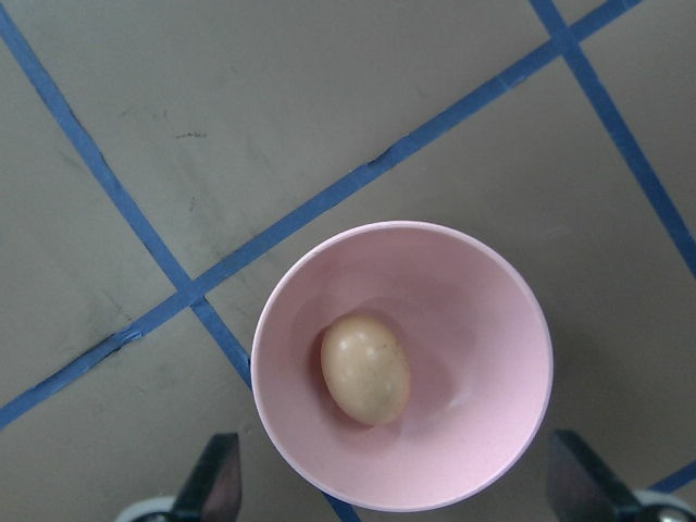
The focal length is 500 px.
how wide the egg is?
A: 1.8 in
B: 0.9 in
A: 1.8 in
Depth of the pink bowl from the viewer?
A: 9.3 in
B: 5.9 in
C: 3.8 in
A: 9.3 in
